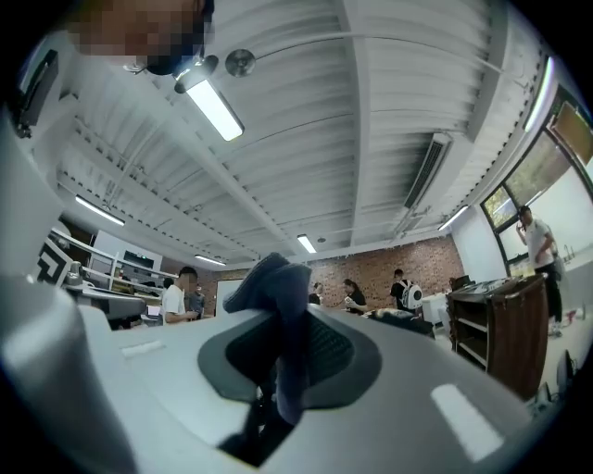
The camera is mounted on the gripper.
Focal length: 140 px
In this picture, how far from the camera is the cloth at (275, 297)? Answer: 9.5 cm
